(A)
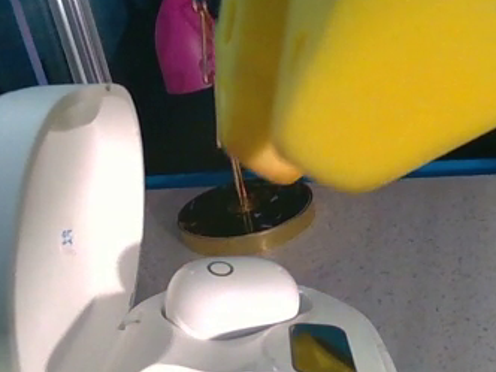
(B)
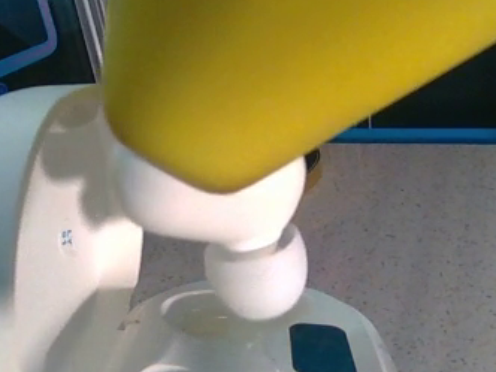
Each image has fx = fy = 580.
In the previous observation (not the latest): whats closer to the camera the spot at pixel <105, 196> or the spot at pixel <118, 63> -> the spot at pixel <105, 196>
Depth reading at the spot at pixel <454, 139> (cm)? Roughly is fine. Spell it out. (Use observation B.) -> seventy centimetres
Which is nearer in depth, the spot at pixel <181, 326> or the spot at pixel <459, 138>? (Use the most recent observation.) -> the spot at pixel <181, 326>
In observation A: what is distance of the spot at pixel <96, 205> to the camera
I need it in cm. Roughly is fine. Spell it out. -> nine centimetres
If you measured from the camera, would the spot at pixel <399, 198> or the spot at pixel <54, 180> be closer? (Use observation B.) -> the spot at pixel <54, 180>
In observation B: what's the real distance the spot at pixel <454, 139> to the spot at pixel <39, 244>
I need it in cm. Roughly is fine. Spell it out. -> sixty-nine centimetres
